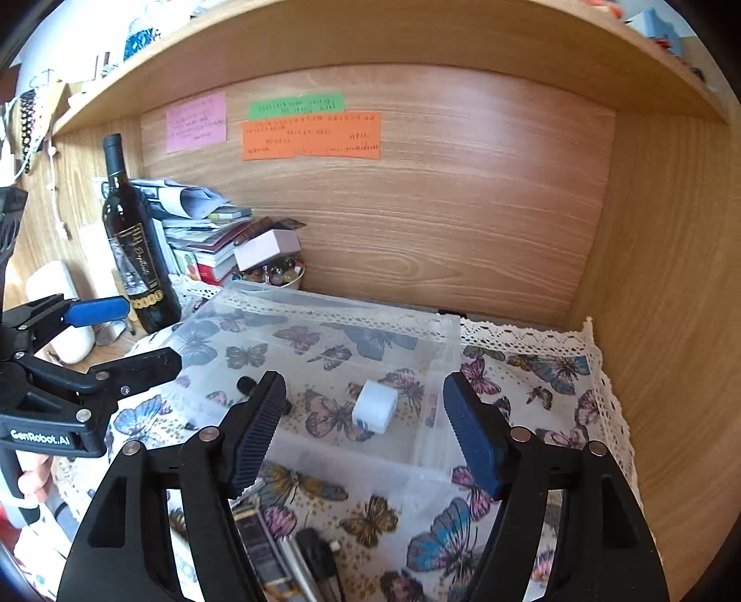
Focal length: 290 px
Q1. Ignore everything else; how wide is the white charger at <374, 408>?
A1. 32 mm.

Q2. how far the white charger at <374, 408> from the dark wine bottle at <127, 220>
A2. 357 mm.

